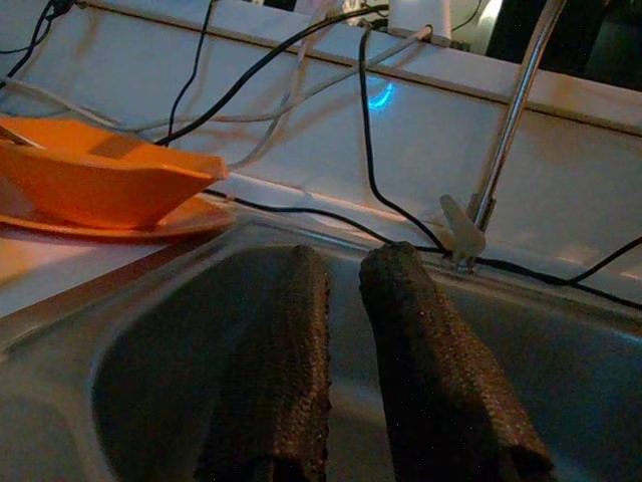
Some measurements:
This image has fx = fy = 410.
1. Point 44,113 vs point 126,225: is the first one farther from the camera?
yes
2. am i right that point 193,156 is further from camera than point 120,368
yes
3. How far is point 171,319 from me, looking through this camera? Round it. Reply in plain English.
Point 171,319 has a depth from the camera of 24 centimetres.
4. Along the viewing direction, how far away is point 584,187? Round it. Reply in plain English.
The depth of point 584,187 is 47 centimetres.
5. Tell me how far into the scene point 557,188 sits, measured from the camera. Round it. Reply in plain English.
The distance from the camera to point 557,188 is 47 centimetres.
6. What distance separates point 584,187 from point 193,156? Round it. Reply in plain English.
The direct distance between point 584,187 and point 193,156 works out to 44 centimetres.
